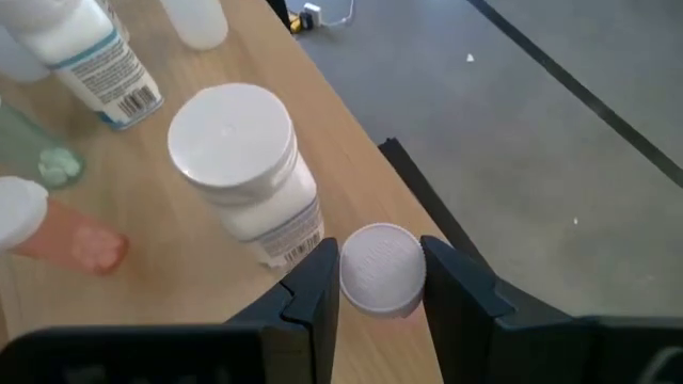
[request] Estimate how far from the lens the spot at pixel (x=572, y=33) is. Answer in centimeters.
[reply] 162.0
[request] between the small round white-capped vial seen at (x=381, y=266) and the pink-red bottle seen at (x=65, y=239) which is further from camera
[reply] pink-red bottle
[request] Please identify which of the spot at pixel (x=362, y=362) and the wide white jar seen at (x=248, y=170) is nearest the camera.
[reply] wide white jar seen at (x=248, y=170)
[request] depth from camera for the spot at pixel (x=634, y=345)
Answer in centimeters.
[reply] 3.6
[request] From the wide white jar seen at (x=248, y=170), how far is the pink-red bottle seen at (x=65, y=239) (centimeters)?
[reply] 9.8
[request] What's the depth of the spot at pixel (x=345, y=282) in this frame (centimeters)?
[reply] 9.4
